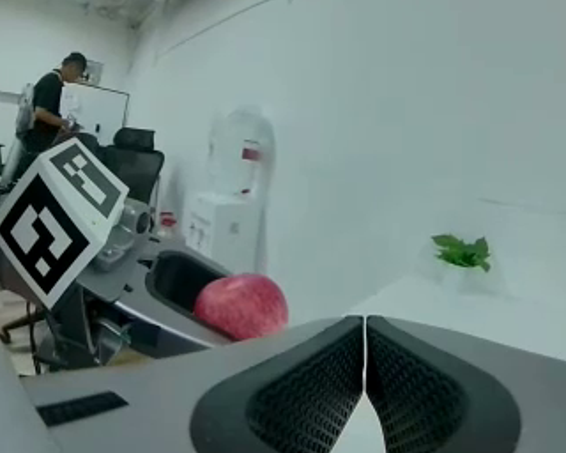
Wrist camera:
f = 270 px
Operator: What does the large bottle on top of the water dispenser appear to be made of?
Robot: Clear plastic
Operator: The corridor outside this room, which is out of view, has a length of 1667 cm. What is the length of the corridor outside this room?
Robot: The corridor outside this room is 1667 cm long.
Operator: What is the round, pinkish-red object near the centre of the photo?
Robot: The round, pinkish-red object is an apple.
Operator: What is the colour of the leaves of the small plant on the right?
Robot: The leaves of the small plant are green.
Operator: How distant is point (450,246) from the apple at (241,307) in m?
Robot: 0.738m
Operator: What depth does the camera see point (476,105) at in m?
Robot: 0.655m
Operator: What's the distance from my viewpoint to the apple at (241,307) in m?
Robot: 0.209m
